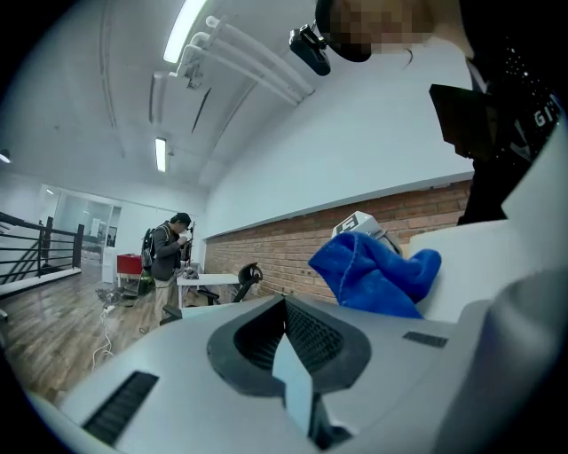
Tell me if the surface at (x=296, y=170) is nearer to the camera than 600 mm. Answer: nope
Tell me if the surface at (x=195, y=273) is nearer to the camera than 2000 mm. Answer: yep
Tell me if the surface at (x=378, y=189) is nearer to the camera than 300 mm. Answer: nope
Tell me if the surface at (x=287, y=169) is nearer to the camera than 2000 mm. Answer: yep
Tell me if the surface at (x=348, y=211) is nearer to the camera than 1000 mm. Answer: yep
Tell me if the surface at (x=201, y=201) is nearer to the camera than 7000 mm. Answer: yep
